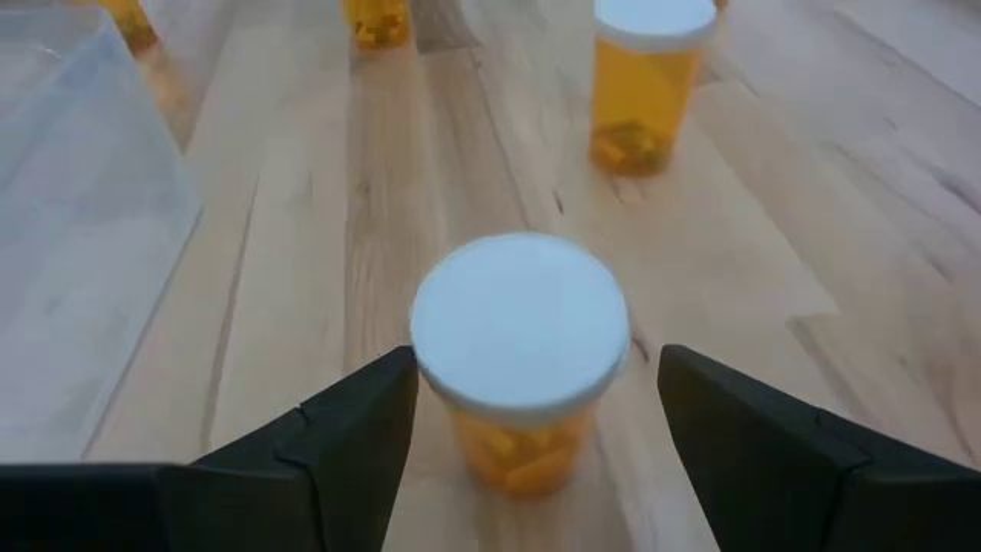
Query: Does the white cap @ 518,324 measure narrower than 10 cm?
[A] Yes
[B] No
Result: A
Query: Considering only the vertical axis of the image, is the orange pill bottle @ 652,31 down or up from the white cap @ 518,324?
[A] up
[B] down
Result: A
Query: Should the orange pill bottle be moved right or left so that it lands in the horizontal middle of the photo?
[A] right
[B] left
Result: B
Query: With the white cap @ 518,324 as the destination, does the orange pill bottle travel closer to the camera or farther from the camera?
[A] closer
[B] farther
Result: A
